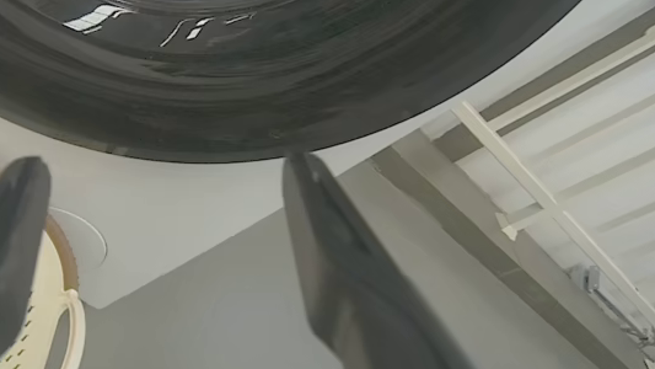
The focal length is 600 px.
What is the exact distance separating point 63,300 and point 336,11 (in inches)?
11.64

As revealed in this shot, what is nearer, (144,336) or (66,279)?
(66,279)

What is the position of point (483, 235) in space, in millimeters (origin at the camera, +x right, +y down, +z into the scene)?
(377, 120, 1717)

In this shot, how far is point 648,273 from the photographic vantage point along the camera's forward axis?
2.063 meters

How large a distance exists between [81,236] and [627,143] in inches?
60.38

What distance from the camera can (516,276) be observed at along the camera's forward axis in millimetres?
1809

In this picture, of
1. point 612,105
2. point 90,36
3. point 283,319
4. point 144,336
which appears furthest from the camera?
point 612,105

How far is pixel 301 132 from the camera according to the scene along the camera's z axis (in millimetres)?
386

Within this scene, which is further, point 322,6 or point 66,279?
point 66,279

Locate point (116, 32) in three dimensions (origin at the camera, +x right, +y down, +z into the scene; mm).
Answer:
(-123, -88, 336)

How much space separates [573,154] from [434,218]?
1.313ft

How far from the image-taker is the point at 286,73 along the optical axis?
1.175 ft

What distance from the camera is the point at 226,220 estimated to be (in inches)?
20.47

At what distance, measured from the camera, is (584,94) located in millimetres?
1620

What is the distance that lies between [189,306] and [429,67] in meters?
0.506

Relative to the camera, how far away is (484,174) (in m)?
1.819

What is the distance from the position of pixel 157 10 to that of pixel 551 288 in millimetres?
1721

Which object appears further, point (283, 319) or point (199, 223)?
point (283, 319)

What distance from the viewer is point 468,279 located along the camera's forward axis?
1.639m

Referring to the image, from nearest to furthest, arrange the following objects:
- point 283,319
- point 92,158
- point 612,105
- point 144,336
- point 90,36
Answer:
point 90,36, point 92,158, point 144,336, point 283,319, point 612,105

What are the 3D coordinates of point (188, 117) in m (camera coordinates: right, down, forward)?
(-0.084, -0.039, 0.367)

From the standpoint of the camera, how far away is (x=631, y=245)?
1.977 metres

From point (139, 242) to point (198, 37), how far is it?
0.252m
